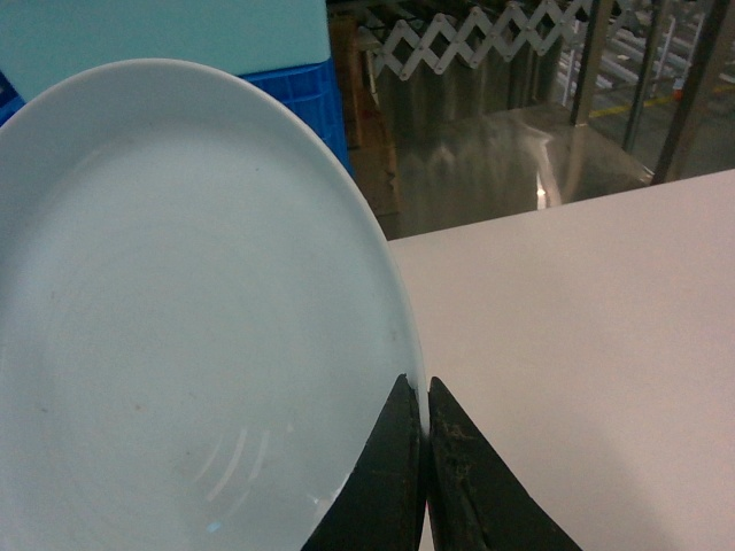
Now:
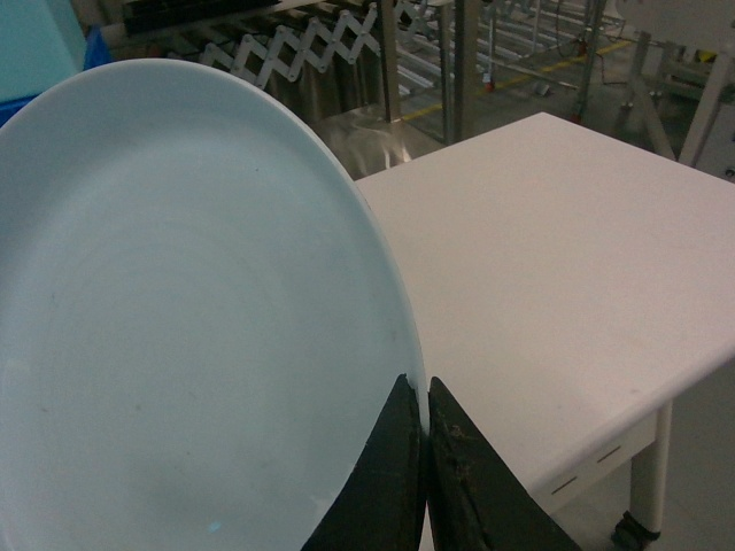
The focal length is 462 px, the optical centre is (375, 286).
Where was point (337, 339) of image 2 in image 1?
moved
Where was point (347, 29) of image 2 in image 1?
[545, 16]
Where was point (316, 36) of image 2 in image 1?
[510, 21]
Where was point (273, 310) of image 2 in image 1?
moved
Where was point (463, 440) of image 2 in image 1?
on the gripper
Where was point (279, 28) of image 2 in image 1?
[474, 9]
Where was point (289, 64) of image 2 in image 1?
[475, 49]
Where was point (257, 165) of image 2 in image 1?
moved
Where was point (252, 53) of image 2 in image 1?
[440, 33]
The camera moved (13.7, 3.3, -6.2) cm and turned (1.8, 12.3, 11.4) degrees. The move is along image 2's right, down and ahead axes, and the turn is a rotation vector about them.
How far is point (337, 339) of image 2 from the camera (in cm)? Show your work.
In image 1: it moved, so can't triangulate
Estimated depth ≈ 11.4 cm
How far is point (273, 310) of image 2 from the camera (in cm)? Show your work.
In image 1: it moved, so can't triangulate
Estimated depth ≈ 12.2 cm
